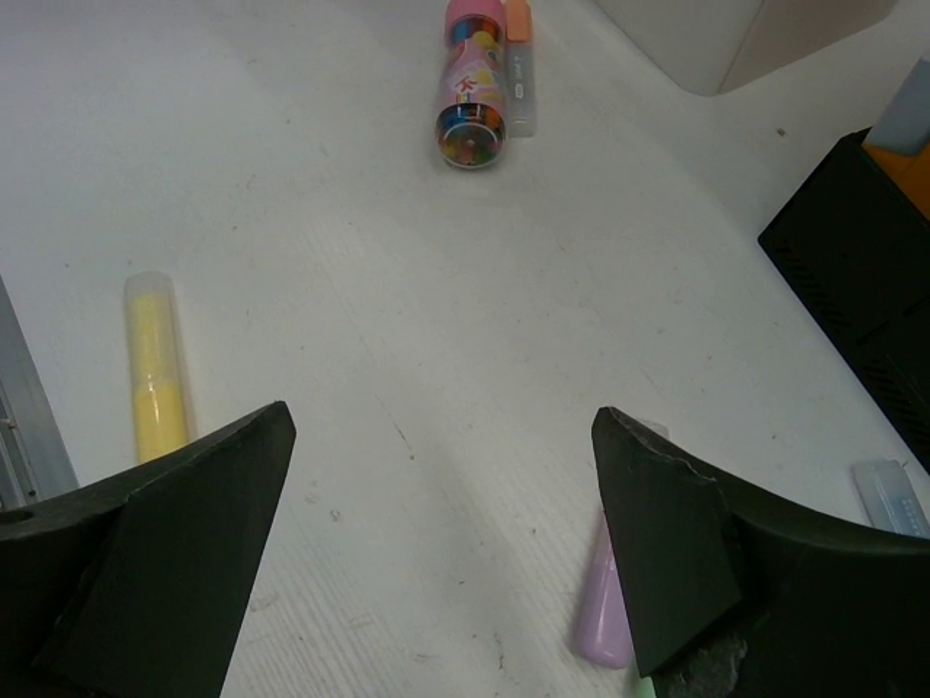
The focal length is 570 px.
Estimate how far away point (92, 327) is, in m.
0.33
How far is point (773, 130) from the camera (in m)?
0.38
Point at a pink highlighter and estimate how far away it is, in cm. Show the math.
Position in the image: (602, 633)
Edges: (604, 519), (604, 666)
Span in the image = 666 - 519 = 147 px
True span ≈ 6.6 cm
Distance from the camera = focal length · true span / span in the image = 570 · 6.6 / 147 = 25.6 cm
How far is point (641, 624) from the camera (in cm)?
11.2
